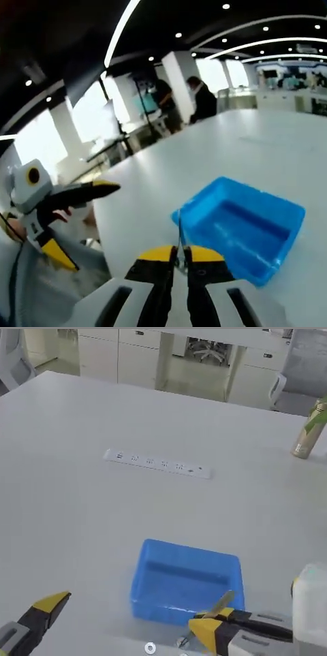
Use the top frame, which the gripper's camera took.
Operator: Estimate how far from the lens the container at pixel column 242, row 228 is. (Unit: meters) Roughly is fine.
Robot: 0.20 meters
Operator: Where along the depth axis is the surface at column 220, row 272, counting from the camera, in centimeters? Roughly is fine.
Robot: 6 centimeters
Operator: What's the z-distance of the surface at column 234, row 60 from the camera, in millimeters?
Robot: 4357 millimeters
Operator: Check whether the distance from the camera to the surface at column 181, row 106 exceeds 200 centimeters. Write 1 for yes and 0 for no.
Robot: 1
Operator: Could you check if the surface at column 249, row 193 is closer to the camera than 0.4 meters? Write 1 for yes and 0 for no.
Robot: 1
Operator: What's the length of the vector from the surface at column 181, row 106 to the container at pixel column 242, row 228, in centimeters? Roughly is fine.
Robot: 426 centimeters
